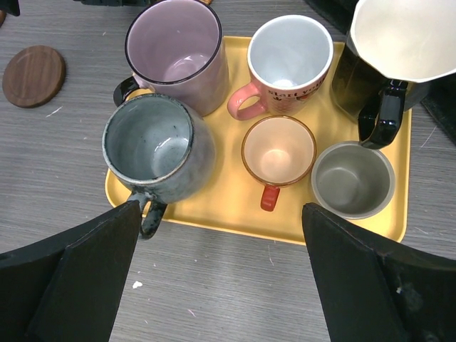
Q1. The copper-pink lettered cup at [290, 51] is on the left or the right of the end effector?
A1. Right

Q2. Report fingertip-to-yellow tray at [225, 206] range. Give it in cm.
A2. 14.6 cm

Q3. How far in the gripper's pointing direction does the copper-pink lettered cup at [290, 51] lie beyond the fingertips, in cm?
A3. 17.5 cm

